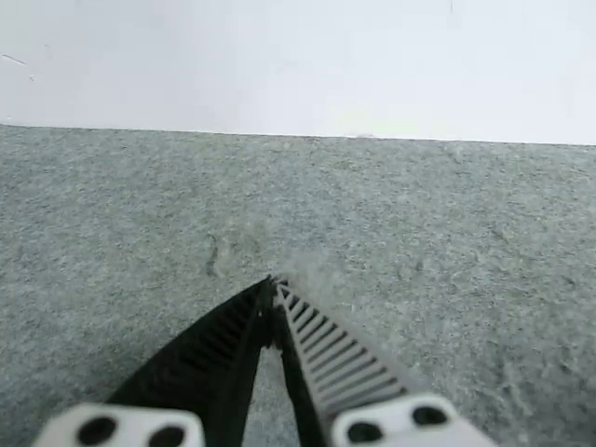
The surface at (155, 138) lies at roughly 440 mm from the camera.
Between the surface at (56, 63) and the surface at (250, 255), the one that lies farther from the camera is the surface at (56, 63).
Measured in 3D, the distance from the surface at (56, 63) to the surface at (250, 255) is 310 mm.
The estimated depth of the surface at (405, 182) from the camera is 379 mm.
